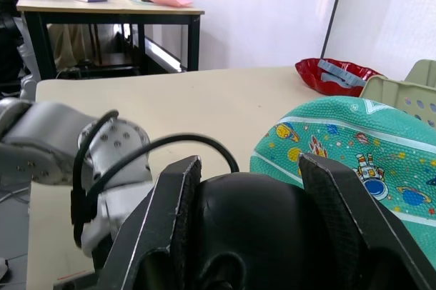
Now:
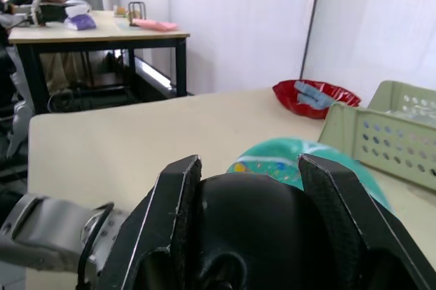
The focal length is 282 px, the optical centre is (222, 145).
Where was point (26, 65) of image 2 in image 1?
[34, 35]
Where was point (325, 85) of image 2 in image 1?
[351, 65]
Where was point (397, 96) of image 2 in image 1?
[435, 76]
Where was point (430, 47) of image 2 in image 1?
out of view
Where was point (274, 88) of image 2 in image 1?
[296, 65]
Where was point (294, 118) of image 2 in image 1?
[320, 95]
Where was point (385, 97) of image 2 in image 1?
[421, 76]
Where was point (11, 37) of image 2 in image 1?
[18, 4]
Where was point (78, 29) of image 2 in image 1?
[89, 1]
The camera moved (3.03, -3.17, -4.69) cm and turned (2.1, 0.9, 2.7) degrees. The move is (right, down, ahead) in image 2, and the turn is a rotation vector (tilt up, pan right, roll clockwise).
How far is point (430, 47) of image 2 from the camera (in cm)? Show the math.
Match in image 1: out of view, so can't triangulate
Estimated depth ≈ 68.8 cm
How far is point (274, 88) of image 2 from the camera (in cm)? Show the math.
Match in image 1: (296, 65)
Lens distortion: small
Corrected for the turn = (296, 65) rotated by (-2.1, -0.9, -2.7) degrees = (287, 73)
Disparity in y = 73 - 88 = -15 px
Pixels from centre = 73 - 145 = -72 px
Depth = (focal length × move down - pixels from centre × move ahead) / disparity = (282 × (-3.17) - (-72) × (-4.69)) / (-15) = (-893.94 - 337.68) / (-15) = -1231.62 / (-15) = 82.1 cm
